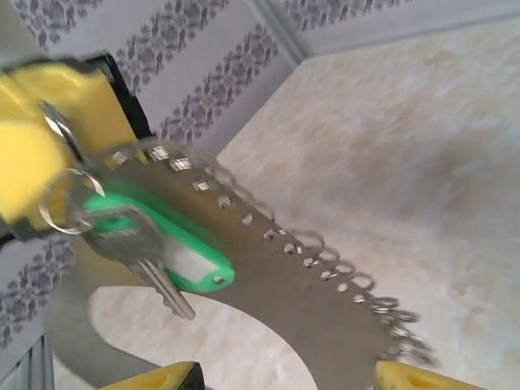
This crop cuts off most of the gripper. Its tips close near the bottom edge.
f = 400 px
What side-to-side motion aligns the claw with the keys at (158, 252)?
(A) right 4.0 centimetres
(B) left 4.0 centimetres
(B)

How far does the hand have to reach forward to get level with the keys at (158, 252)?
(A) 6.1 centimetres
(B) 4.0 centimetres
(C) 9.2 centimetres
(B)

